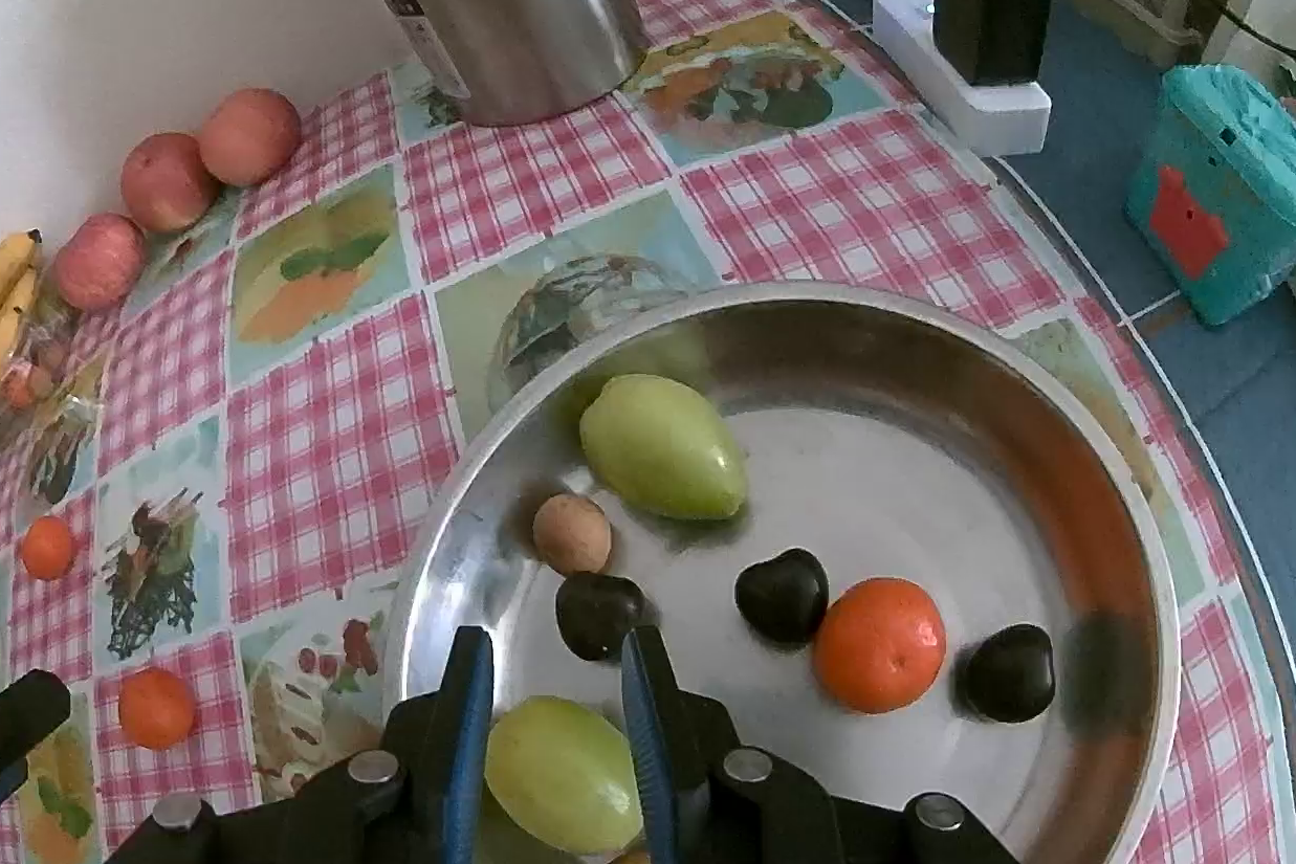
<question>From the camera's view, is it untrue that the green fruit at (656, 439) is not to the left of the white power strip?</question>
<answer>yes</answer>
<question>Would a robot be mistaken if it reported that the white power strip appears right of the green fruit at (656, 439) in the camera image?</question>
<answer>no</answer>
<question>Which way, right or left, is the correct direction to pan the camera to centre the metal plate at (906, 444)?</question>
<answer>right</answer>
